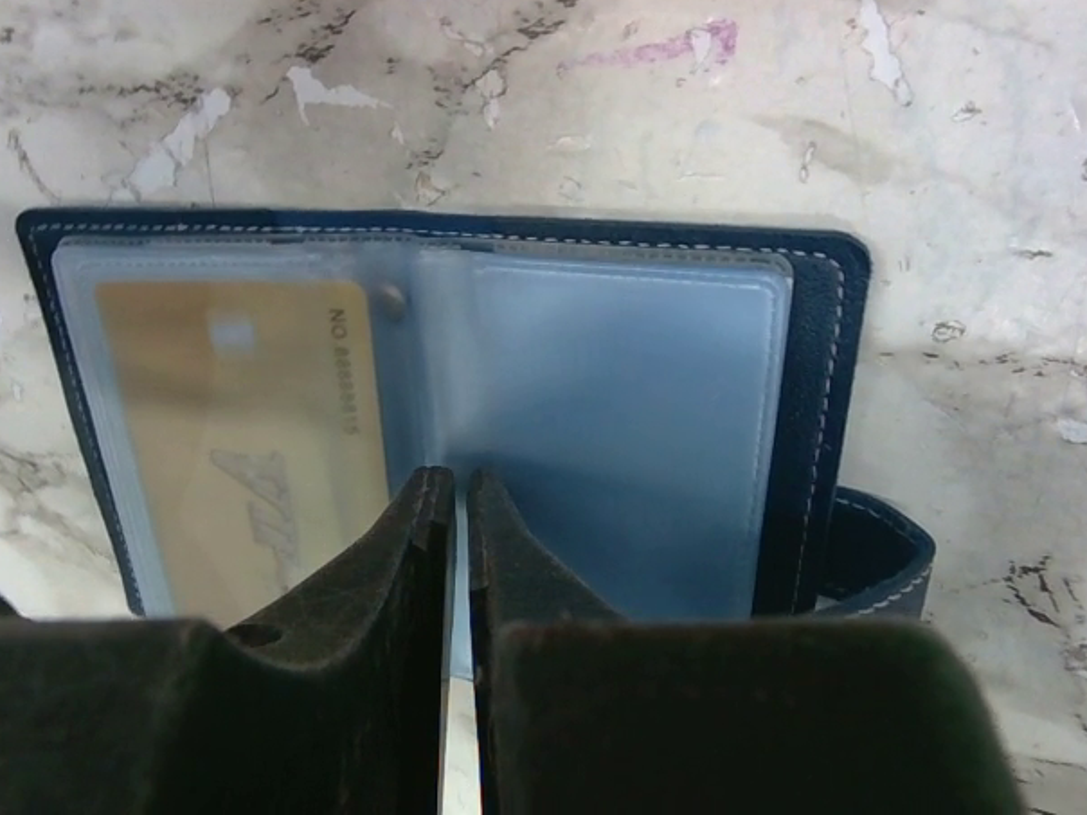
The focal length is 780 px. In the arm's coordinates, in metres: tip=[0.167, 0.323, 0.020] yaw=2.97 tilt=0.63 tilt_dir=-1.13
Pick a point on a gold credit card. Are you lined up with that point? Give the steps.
Gold credit card: at (243, 357)
Where the gripper would land if lowered vertically: (477, 469)
Offset right in the image ≈ -0.040 m
Offset up in the image ≈ 0.024 m
Image right, in the arm's axes = (cos(yaw), sin(yaw)) = (cos(2.97), sin(2.97)) = (-0.985, 0.171)
Image up, in the arm's axes = (-sin(yaw), cos(yaw)) = (-0.171, -0.985)
Move = offset right * image right + offset up * image up = -0.040 * (-0.985, 0.171) + 0.024 * (-0.171, -0.985) = (0.035, -0.030) m
Goal = tip + move = (0.167, 0.323) + (0.035, -0.030) = (0.202, 0.293) m
Distance to move = sqrt(0.035^2 + (-0.030)^2) = 0.046 m
Lined up (within 0.02 m)? 0.046 >= 0.02, so no
